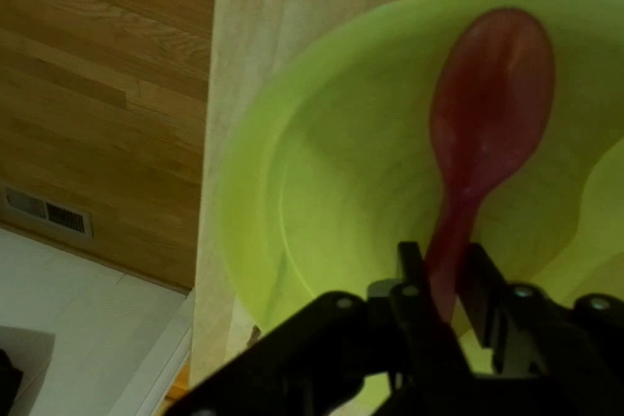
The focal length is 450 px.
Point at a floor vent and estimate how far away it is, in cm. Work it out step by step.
Pixel: (72, 220)
Edge pixels: (5, 197), (89, 225)
Span in the image = √((89 − 5)² + (225 − 197)²) = 89 px
Actual span ≈ 31.0 cm
Depth = focal length × actual span ÷ span in the image = 450 × 31.0 ÷ 89 = 156.7 cm
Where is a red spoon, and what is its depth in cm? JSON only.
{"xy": [493, 95], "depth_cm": 12.7}
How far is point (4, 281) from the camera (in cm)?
156.3
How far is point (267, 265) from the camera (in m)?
0.200
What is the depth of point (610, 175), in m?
0.141
